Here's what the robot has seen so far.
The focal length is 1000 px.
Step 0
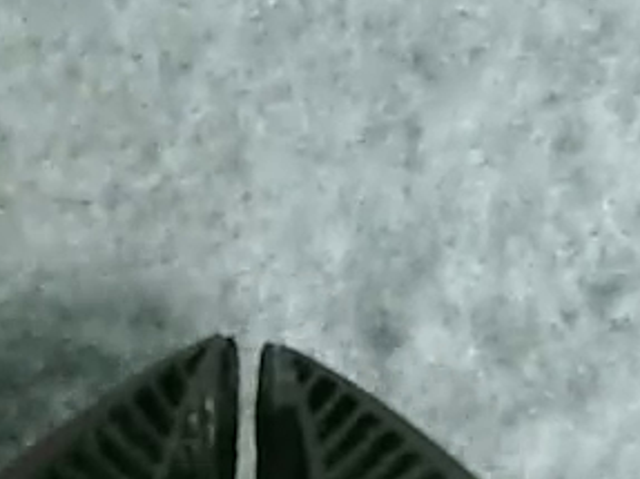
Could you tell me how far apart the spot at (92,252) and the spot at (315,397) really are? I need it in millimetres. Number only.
50
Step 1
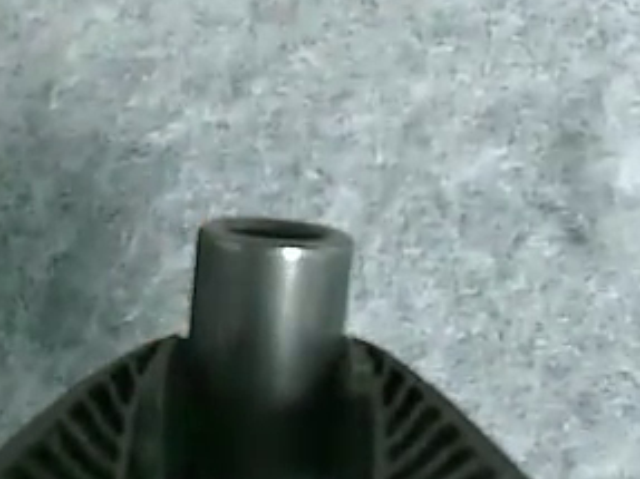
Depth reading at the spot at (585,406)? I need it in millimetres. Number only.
202
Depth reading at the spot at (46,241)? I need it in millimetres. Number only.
205
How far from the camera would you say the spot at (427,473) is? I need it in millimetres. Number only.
101
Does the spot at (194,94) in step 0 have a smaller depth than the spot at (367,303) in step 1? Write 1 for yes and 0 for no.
1
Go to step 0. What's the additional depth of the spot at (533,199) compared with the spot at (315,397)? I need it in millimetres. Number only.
37
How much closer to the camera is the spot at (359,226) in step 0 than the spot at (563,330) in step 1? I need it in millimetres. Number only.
54
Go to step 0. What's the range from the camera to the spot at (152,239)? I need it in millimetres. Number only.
150
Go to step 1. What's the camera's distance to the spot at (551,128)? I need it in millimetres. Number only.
216
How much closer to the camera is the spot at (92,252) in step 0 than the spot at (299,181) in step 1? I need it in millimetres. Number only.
61
